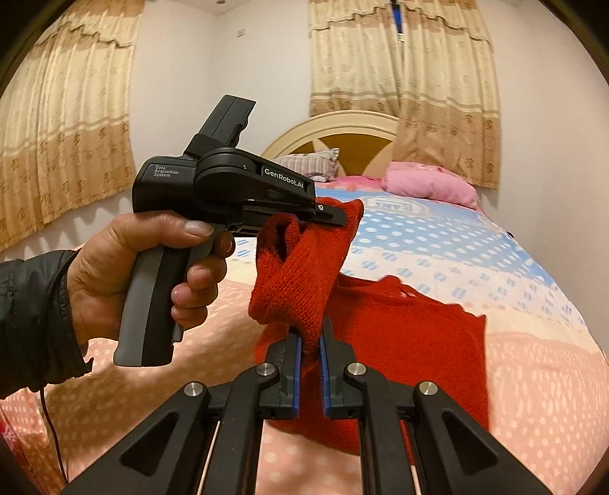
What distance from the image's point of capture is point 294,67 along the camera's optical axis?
1.465 metres

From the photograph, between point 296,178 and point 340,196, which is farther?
point 340,196

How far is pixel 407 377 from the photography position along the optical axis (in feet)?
0.607

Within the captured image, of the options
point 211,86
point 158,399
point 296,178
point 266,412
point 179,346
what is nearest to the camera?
point 266,412

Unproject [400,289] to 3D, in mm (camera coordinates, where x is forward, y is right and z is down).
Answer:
(323, 135, 37)

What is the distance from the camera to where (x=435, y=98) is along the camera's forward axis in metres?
1.150

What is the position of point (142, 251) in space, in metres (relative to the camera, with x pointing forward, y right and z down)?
(0.114, -0.097, -0.007)

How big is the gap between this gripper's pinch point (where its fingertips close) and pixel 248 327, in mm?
168

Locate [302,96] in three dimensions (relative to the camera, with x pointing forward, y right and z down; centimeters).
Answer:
(156.2, -3.6, -136.1)

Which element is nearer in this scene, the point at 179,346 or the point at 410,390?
the point at 410,390

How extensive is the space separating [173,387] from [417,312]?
288mm

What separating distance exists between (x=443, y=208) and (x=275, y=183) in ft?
3.336

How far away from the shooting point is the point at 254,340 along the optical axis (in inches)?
9.96

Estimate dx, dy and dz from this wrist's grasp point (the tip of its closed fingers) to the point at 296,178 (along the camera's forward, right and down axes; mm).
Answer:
(12, -8, -90)

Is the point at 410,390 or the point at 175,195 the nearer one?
the point at 410,390

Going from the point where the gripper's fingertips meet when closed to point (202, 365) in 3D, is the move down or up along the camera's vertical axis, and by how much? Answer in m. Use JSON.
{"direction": "down", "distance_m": 0.070}

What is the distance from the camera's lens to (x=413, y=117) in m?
1.278

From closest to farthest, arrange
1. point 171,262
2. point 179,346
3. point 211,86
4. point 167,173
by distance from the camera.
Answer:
point 167,173
point 171,262
point 179,346
point 211,86

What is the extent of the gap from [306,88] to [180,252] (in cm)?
199.0

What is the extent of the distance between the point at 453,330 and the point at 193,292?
0.869 ft

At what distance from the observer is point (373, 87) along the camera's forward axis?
1333 mm

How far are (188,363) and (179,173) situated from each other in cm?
19.9

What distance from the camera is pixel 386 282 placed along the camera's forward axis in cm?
33.7

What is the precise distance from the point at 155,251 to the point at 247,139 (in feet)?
7.074

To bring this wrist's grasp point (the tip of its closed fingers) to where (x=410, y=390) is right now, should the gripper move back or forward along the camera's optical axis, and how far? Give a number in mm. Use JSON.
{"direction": "back", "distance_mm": 60}

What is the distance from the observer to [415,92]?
119.2 cm

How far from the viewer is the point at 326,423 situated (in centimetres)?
14.9
